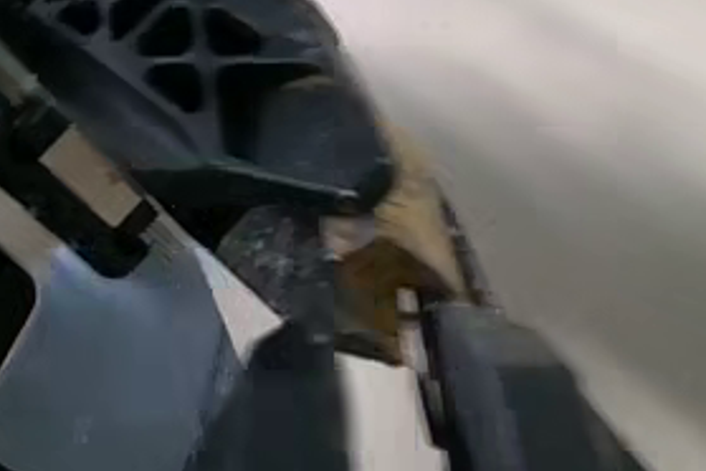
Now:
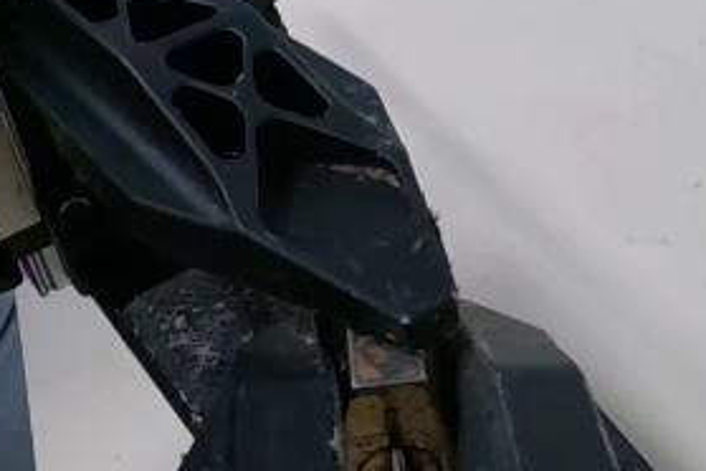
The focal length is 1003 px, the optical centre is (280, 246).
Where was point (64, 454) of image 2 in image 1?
hidden
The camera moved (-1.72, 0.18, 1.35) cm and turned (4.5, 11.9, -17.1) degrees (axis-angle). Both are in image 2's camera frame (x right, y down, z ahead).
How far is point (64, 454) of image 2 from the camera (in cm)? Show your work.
Same point in image 1: hidden, so can't triangulate
Depth ≈ 25.5 cm
